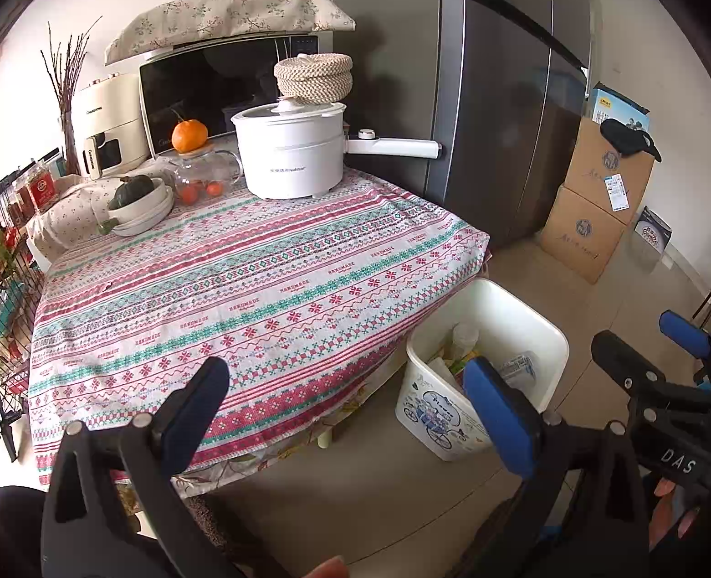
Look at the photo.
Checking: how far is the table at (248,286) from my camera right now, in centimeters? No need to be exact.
From where the picture was taken, the table at (248,286) is about 37 cm away.
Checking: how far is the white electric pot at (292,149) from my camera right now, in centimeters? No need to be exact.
From where the picture was taken, the white electric pot at (292,149) is about 45 cm away.
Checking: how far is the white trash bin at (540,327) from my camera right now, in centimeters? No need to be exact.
From where the picture was taken, the white trash bin at (540,327) is about 40 cm away.
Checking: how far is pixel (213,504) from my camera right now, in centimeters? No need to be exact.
From where the picture was taken, pixel (213,504) is about 37 cm away.
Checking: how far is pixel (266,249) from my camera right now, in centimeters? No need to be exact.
From where the picture was taken, pixel (266,249) is about 43 cm away.
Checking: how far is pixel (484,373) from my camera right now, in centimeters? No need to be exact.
From where the picture was taken, pixel (484,373) is about 9 cm away.
